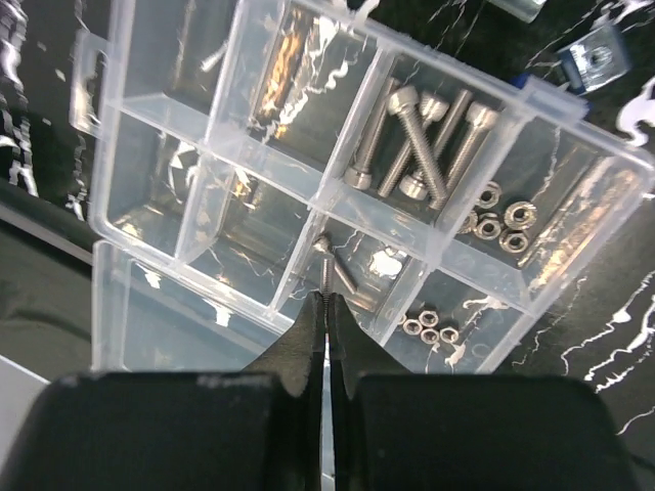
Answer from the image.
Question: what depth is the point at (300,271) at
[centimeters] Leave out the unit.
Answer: 21.8

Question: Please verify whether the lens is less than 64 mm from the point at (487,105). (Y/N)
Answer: N.

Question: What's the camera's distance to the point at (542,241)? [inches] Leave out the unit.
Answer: 7.2

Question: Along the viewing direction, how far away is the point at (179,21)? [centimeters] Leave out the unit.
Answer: 18.0

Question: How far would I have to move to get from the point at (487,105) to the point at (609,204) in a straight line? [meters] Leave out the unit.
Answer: 0.058

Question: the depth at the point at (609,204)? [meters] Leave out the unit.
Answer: 0.145

